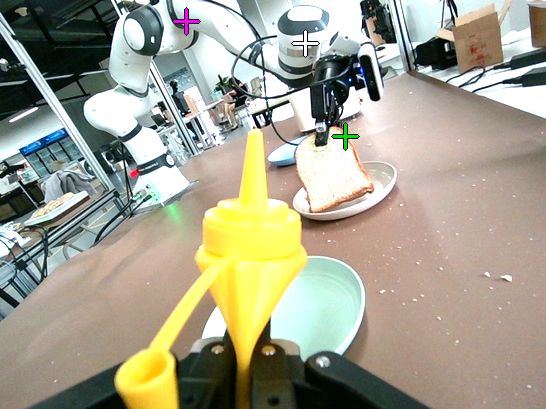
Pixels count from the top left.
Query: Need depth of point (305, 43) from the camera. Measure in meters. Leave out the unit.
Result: 0.565
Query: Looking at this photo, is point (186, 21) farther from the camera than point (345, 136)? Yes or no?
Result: Yes.
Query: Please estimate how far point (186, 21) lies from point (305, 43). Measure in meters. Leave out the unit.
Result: 0.401
